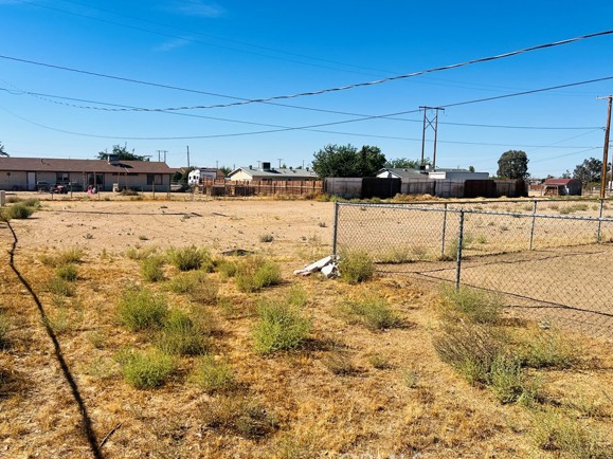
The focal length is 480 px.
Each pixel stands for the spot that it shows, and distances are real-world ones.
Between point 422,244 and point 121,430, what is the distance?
13.2m

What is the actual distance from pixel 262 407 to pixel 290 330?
5.59ft

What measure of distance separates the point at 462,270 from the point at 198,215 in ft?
66.4

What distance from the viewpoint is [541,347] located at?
18.1 ft

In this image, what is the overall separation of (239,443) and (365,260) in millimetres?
6342

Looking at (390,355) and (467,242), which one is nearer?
(390,355)

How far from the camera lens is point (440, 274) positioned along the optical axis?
10.5 meters

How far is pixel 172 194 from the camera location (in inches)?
2469

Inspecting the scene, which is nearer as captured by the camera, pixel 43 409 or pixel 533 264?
pixel 43 409

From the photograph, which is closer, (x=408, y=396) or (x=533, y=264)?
(x=408, y=396)

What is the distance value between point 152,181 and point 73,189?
1044 centimetres

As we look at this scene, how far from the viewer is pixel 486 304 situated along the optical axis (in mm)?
7064

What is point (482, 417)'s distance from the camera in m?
4.29

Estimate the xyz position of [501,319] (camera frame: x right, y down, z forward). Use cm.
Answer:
(284, 132, 699)

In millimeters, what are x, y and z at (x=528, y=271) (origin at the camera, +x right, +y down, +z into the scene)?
(5090, 956, 10966)

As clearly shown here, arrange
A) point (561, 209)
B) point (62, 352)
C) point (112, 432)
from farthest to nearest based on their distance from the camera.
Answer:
point (561, 209) > point (62, 352) > point (112, 432)

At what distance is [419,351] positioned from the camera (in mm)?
5918

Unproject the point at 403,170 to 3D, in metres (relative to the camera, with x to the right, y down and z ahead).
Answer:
(15.66, -9.45, 76.82)

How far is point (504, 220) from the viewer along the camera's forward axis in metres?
26.5

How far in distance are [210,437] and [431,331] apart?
3.68 m

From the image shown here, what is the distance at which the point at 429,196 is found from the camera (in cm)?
5579

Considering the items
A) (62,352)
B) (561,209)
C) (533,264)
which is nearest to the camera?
(62,352)

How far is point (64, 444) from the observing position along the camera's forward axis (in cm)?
380
